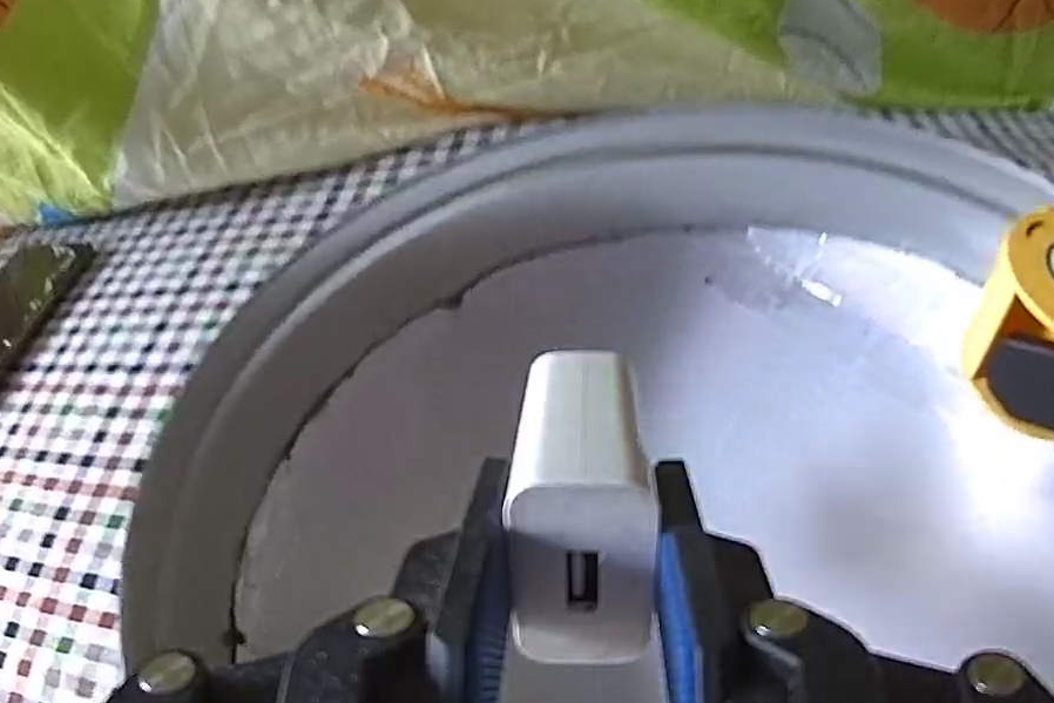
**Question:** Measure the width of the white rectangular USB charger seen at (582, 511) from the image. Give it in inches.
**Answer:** I'd say 1 inch.

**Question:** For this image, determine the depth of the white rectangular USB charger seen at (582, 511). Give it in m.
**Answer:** About 0.10 metres.

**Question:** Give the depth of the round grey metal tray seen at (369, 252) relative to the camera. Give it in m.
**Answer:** 0.21 metres.

